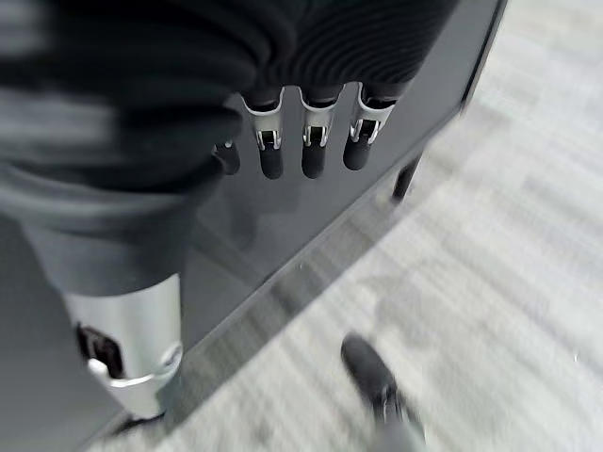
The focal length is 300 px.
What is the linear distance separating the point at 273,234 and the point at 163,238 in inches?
8.78

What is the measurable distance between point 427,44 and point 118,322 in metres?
0.100

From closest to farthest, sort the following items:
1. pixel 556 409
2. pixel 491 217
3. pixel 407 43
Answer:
1. pixel 407 43
2. pixel 556 409
3. pixel 491 217

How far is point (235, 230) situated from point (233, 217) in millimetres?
16

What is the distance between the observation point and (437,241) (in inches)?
24.27

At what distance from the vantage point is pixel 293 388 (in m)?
0.581

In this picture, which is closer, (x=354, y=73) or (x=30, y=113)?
(x=30, y=113)

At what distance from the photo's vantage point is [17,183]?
0.159 feet

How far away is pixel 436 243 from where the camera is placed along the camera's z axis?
0.615 m

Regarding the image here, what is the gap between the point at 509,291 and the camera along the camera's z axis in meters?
0.544

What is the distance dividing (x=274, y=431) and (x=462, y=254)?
0.502 meters

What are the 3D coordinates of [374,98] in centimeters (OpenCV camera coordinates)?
(3.3, -5.3, 11.1)

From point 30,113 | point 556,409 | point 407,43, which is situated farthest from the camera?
point 556,409

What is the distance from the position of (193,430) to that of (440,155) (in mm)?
804

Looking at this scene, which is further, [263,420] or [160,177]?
[263,420]

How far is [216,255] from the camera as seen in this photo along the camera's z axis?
25.5 cm

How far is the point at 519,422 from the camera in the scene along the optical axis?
46.9cm

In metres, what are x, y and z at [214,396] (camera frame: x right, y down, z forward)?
(-0.153, 0.327, 0.615)

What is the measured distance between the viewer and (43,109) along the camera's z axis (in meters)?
0.042

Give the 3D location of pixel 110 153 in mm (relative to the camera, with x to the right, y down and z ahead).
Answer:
(-29, -14, 49)

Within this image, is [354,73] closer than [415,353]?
Yes

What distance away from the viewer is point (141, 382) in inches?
3.27

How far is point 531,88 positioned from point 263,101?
0.869 m
